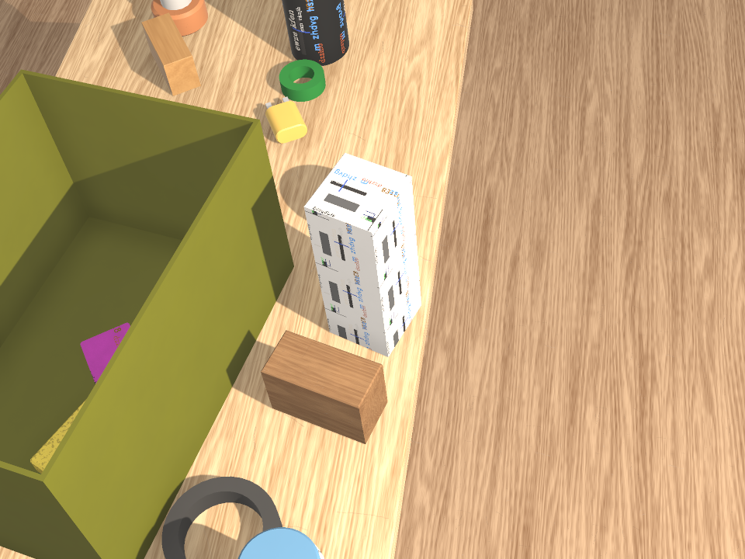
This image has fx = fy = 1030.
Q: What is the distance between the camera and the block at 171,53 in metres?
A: 1.27 metres.
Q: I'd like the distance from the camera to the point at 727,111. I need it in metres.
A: 2.17 metres.
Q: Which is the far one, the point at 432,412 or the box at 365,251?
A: The point at 432,412.
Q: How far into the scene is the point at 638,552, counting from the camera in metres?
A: 1.62 metres.
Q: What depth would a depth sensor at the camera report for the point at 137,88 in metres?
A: 1.31 metres.
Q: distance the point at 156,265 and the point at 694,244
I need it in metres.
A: 1.20 metres.
